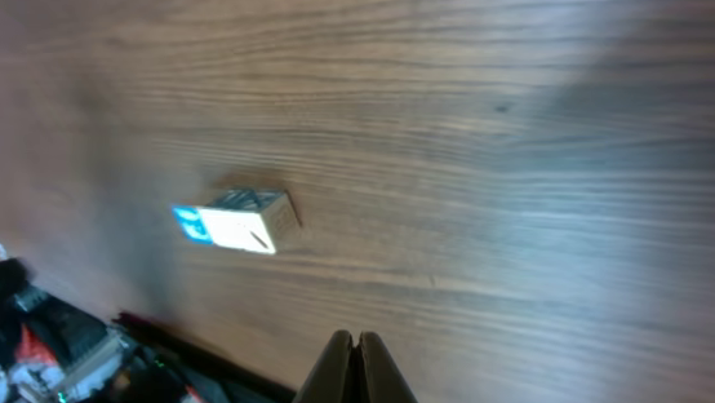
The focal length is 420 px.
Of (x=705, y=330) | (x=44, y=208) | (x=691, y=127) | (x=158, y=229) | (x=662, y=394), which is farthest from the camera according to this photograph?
(x=44, y=208)

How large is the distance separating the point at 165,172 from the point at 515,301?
11.07 inches

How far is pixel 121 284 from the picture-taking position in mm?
551

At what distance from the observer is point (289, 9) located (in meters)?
0.20

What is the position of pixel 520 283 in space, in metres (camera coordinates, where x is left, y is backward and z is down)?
(-0.085, -0.218, 0.043)

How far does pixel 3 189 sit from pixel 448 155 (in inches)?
27.84

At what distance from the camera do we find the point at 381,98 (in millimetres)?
203

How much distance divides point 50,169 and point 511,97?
517 millimetres

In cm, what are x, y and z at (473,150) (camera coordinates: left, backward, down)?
(-5.3, -19.3, -2.3)

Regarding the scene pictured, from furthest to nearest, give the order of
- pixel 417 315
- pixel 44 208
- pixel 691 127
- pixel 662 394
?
pixel 44 208, pixel 417 315, pixel 662 394, pixel 691 127

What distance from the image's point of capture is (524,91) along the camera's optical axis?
16.7cm

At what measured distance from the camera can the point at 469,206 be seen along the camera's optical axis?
20.9 cm

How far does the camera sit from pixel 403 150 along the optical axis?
21.2 cm

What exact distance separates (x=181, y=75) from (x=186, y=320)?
331 mm

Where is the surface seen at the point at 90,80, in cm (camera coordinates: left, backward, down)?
(21.4, -33.1, -9.7)

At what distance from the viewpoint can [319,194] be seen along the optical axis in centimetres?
26.1

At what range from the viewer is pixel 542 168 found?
0.18 metres

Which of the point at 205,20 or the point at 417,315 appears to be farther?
the point at 417,315

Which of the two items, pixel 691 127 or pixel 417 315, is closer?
pixel 691 127

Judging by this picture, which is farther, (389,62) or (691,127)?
(389,62)

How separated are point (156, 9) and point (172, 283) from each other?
30.5 centimetres

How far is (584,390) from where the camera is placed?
0.23 metres

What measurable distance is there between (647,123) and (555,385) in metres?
0.16
